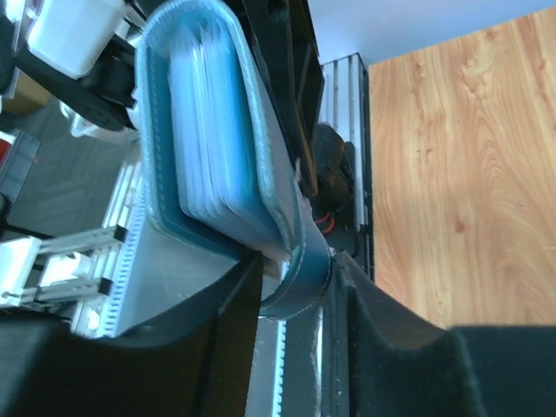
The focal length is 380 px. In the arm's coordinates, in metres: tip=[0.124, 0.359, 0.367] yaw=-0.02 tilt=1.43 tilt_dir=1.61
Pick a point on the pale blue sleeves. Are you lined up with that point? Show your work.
Pale blue sleeves: pixel (208, 150)
Where the gripper would land if it went straight down: (299, 260)
Offset right in the image ≈ 0.003 m
Offset up in the image ≈ 0.004 m
Image right, in the arm's axes = (cos(yaw), sin(yaw)) = (cos(-0.02), sin(-0.02)) = (1.000, -0.020)
Image up, in the arm's axes = (-sin(yaw), cos(yaw)) = (0.020, 1.000)
Move = offset right × image right + offset up × image up = 0.003 × (1.000, -0.020) + 0.004 × (0.020, 1.000) = (0.003, 0.004) m
New position = tip + move = (0.124, 0.359) + (0.003, 0.004) = (0.127, 0.363) m
Distance to move = √(0.003² + 0.004²) = 0.005 m
Lined up (within 0.02 m)? 0.005 < 0.02, so yes
